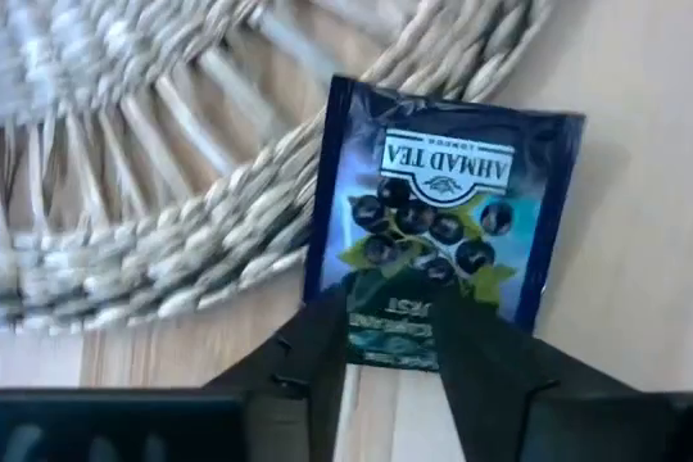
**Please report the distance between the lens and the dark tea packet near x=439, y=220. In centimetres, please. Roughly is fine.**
approx. 10 centimetres

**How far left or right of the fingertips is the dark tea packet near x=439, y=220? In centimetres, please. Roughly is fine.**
right by 1 centimetre

